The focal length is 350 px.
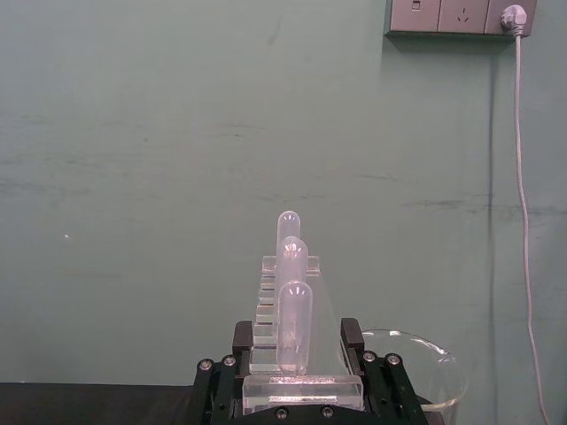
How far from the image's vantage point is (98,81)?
65.0cm

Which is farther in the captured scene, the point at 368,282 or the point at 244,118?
the point at 368,282

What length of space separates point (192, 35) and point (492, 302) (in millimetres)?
803

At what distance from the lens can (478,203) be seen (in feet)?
2.279

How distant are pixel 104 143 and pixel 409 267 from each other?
659 millimetres

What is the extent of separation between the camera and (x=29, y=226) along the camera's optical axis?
2.347 ft

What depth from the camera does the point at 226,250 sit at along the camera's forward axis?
0.724 meters

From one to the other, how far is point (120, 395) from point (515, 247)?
0.731 m

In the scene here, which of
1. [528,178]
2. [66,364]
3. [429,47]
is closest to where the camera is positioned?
[429,47]

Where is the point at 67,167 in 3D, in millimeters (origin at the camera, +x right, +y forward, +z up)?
(-426, 688, 91)

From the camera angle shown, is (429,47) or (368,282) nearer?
(429,47)

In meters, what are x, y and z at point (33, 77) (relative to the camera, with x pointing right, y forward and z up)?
(-0.468, 0.650, 0.256)

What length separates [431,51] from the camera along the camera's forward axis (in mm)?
644

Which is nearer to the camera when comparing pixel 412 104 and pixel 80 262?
pixel 412 104

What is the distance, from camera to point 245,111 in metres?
0.660

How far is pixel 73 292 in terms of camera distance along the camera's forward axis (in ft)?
2.461

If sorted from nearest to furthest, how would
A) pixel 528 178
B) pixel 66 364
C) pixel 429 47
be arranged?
pixel 429 47 → pixel 528 178 → pixel 66 364

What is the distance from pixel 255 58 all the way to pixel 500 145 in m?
0.502

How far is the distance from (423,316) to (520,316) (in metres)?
0.213

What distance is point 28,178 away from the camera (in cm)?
69.3

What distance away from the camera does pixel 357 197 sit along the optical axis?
2.250ft

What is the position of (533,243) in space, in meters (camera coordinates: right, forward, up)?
(0.520, 0.713, -0.061)

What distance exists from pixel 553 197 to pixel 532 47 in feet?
0.964
